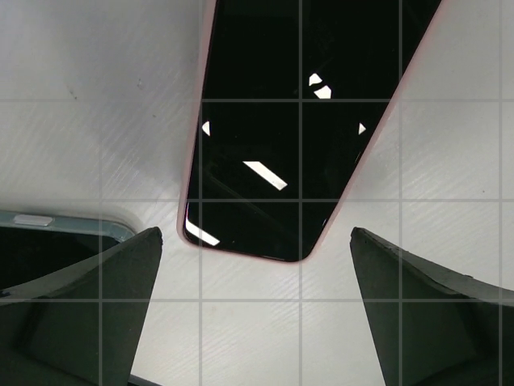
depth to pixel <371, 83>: 116 mm.
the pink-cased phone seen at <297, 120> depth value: 126 mm.
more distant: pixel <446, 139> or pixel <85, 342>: Pixel <446, 139>.
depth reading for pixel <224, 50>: 112 mm.
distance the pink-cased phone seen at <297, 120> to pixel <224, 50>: 37 mm.
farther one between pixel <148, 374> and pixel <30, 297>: Pixel <148, 374>.
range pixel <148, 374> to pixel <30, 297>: 268 mm.
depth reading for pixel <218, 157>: 137 mm.
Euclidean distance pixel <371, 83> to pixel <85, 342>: 124 mm.
